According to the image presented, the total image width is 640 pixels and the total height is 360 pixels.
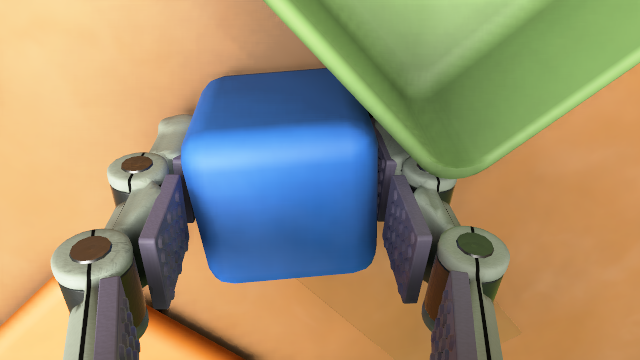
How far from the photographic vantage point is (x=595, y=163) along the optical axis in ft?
0.578

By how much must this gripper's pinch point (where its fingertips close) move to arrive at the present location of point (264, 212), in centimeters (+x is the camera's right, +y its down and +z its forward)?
(-0.4, 1.0, -2.4)

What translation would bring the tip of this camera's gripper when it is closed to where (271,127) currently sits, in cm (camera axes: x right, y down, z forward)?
(-0.2, -1.1, -3.0)

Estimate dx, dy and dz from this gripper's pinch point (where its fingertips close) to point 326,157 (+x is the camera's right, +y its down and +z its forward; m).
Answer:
(0.012, -0.003, -0.031)

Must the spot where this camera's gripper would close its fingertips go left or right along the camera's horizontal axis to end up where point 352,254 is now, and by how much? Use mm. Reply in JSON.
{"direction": "right", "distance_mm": 19}

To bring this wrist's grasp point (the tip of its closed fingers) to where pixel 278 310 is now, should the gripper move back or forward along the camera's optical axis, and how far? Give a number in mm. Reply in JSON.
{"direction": "forward", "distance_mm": 71}

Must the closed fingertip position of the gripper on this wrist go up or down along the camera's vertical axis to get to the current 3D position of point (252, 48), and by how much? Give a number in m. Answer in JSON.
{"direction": "up", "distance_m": 0.039}

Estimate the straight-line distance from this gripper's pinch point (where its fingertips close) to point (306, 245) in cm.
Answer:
2.7

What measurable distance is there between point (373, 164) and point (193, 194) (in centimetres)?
4.6

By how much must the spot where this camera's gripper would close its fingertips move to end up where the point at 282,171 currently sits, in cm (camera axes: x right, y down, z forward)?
(0.1, 0.0, -3.0)

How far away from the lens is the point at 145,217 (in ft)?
0.346

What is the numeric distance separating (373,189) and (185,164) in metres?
0.047

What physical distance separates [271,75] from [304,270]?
59 mm

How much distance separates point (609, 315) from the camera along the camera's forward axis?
0.752 feet

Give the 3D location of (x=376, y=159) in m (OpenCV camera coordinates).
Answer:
(0.014, -0.005, 0.114)

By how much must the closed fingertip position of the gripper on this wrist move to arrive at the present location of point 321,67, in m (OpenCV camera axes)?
(0.011, -0.034, 0.008)

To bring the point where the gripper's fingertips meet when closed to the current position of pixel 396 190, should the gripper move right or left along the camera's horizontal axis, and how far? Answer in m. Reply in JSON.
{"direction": "right", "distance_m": 0.030}

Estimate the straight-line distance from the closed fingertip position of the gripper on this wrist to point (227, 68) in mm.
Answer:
39

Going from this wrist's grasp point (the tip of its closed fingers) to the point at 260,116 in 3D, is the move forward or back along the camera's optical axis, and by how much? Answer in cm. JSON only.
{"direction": "back", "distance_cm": 2.5}

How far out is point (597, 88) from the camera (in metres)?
0.103
